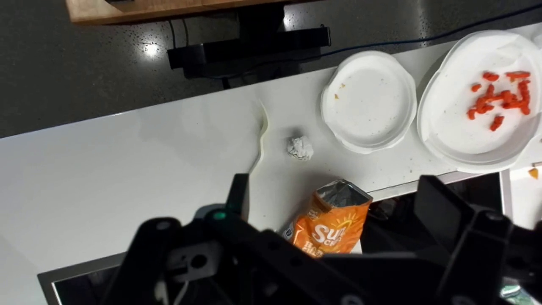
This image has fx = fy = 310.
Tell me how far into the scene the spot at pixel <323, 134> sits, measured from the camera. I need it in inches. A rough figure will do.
About 19 in.

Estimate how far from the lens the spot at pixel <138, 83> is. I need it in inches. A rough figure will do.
About 50 in.

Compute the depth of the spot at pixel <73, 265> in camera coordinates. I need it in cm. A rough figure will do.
About 47 cm.

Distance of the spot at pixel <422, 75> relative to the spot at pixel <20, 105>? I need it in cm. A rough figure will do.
About 145 cm.

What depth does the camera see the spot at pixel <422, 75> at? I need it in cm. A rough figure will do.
About 48 cm.

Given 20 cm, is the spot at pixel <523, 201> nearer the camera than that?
No.

